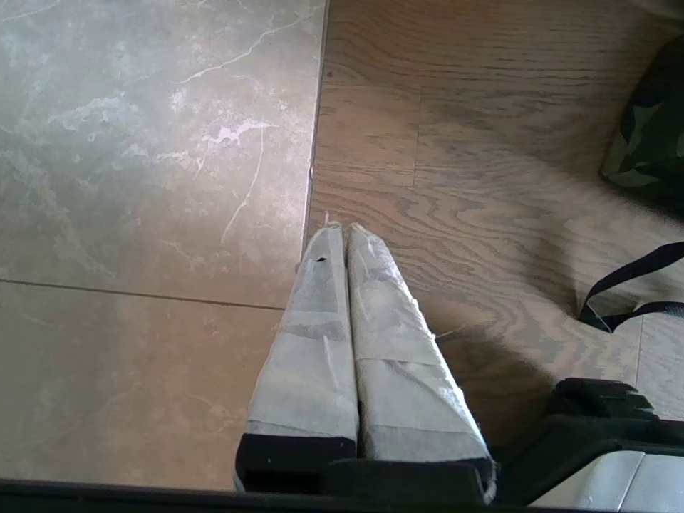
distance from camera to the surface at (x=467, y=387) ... 0.580 m
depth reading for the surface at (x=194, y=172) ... 0.550 m
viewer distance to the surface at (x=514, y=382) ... 0.584 m
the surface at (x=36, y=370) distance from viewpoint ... 0.525 m
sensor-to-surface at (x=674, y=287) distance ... 0.599 m
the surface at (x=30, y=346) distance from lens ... 0.525 m
